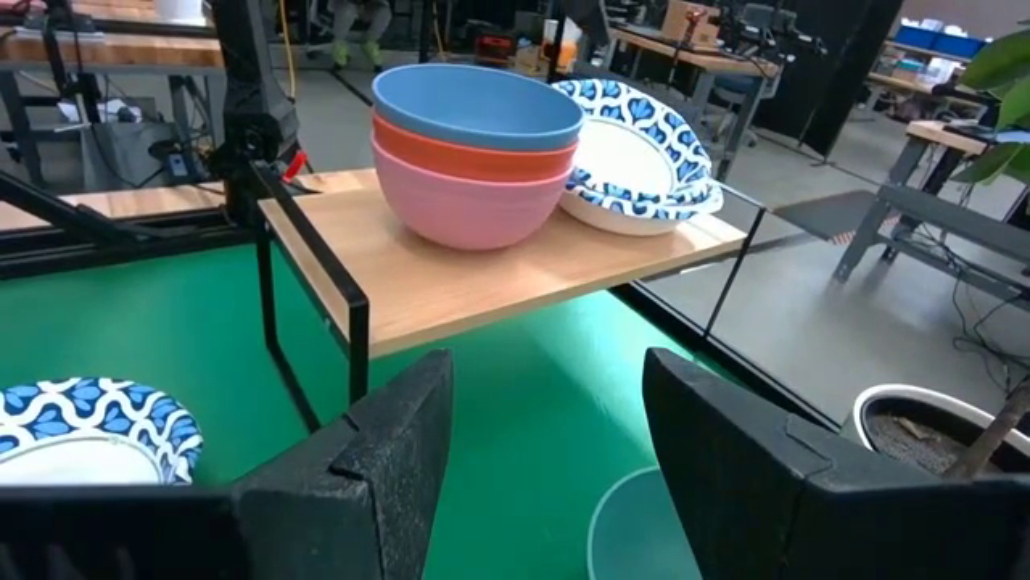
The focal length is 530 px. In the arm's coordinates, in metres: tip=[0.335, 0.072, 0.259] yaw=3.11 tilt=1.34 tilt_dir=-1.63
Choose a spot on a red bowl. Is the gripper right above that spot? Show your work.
Red bowl: at (477, 166)
Going straight down, the gripper lands: below the picture
Gap right in the picture ≈ -0.027 m
Gap up in the picture ≈ 0.229 m
Picture right, in the arm's axes = (cos(yaw), sin(yaw)) = (cos(3.11), sin(3.11)) = (-1.000, 0.032)
Picture up, in the arm's axes = (-sin(yaw), cos(yaw)) = (-0.032, -1.000)
Move = gap right · picture right + gap up · picture up = -0.027 · (-1.000, 0.032) + 0.229 · (-0.032, -1.000) = (0.020, -0.230) m
Target = tip + move = (0.335, 0.072) + (0.020, -0.230) = (0.355, -0.158) m
Distance to move = √(0.020² + (-0.230)²) = 0.231 m
Lined up (within 0.02 m)? 0.231 ≥ 0.02, so no
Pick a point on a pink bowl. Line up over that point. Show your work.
Pink bowl: at (470, 203)
Going straight down, the gripper lands: below the picture
Gap right in the picture ≈ -0.029 m
Gap up in the picture ≈ 0.230 m
Picture right, in the arm's axes = (cos(yaw), sin(yaw)) = (cos(3.11), sin(3.11)) = (-1.000, 0.032)
Picture up, in the arm's axes = (-sin(yaw), cos(yaw)) = (-0.032, -1.000)
Move = gap right · picture right + gap up · picture up = -0.029 · (-1.000, 0.032) + 0.230 · (-0.032, -1.000) = (0.022, -0.231) m
Target = tip + move = (0.335, 0.072) + (0.022, -0.231) = (0.357, -0.159) m
Distance to move = √(0.022² + (-0.231)²) = 0.232 m
Lined up to begin with (within 0.02 m)? 0.232 ≥ 0.02, so no
